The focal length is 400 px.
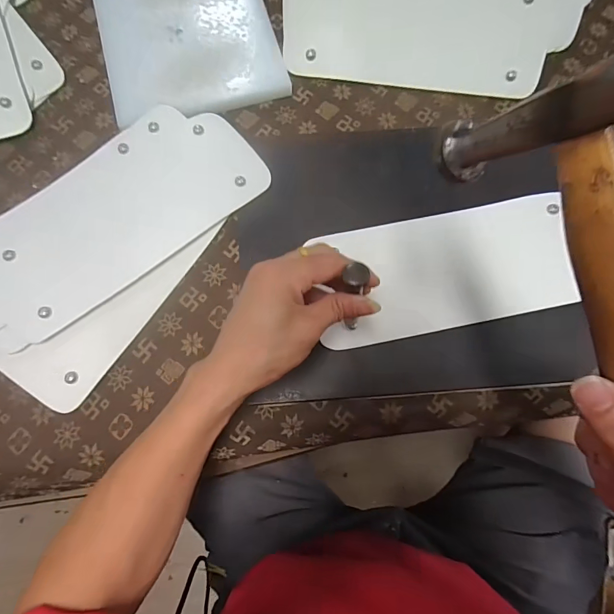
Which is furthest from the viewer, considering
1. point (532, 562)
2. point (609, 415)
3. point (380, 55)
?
point (380, 55)

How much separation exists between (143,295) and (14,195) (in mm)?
192

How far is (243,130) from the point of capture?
1.524ft

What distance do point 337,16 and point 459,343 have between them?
0.466 meters

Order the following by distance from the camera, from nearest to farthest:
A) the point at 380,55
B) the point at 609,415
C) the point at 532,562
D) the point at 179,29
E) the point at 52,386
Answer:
the point at 609,415, the point at 52,386, the point at 532,562, the point at 179,29, the point at 380,55

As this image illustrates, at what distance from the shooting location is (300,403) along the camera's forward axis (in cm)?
37.5

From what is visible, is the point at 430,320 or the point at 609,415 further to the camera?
the point at 430,320

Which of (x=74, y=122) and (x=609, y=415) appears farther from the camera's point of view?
(x=74, y=122)

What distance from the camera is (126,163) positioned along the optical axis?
1.416ft

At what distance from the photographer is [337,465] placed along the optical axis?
1.053m

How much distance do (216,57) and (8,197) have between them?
0.919 ft

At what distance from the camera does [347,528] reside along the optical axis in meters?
0.440

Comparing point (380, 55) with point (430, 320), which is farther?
point (380, 55)

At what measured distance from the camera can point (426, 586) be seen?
1.130 feet

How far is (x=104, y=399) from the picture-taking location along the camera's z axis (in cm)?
37.3

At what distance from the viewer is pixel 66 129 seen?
1.519 feet

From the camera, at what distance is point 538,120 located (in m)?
0.160

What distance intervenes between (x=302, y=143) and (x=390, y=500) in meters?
0.947

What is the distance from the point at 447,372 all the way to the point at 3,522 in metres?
1.208

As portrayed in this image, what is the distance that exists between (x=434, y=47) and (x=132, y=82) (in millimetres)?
384

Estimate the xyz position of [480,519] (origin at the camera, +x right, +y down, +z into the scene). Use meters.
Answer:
(0.206, 0.256, 0.474)

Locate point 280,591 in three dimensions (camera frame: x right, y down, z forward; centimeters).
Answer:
(-2.4, 25.3, 34.3)

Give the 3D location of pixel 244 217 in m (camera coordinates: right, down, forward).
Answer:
(-0.069, -0.096, 0.436)
